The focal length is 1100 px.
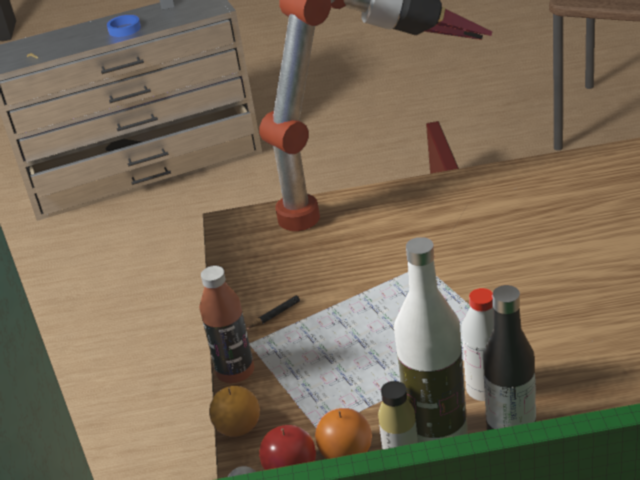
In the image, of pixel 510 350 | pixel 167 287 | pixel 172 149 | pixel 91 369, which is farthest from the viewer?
pixel 172 149

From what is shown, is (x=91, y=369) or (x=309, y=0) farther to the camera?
(x=91, y=369)

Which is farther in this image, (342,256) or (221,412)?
(342,256)

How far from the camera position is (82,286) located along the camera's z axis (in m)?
2.99

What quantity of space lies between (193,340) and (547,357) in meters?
1.42

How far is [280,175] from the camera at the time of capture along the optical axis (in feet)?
5.68

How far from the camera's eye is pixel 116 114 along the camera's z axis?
3182mm

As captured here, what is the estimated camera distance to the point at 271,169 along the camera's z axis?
3351 mm

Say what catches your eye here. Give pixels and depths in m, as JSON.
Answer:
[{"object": "bottle", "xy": [225, 328], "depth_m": 1.444}]

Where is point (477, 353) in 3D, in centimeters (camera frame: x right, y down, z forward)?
(19.6, 14.2, 136.6)

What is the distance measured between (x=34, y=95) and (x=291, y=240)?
1.56 meters

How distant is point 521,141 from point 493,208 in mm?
1595

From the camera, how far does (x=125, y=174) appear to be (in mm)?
3294

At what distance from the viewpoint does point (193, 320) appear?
9.203 feet

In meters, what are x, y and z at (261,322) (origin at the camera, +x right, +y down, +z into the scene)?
(-0.085, 0.120, 1.588)

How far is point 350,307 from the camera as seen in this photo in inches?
62.98

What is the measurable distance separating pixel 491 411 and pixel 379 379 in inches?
8.19

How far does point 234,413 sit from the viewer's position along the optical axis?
1.38 meters
